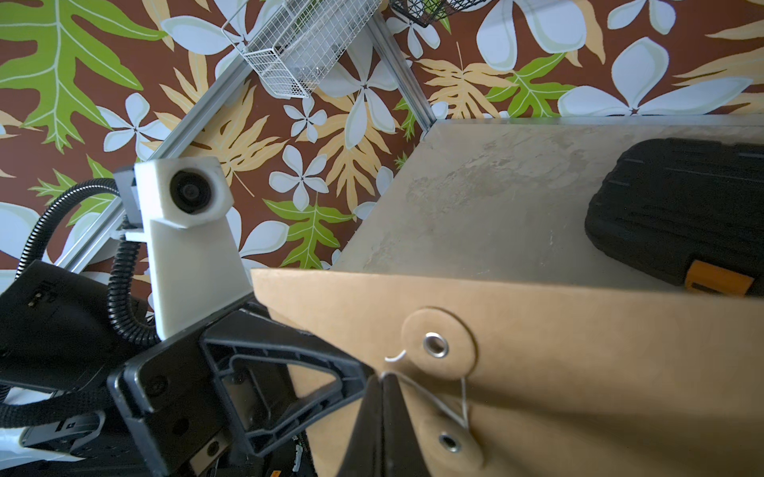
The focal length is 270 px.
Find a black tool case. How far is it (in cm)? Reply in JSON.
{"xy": [677, 202], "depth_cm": 28.5}
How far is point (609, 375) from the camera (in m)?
0.064
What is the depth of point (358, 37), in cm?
64.8
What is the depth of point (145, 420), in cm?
10.7
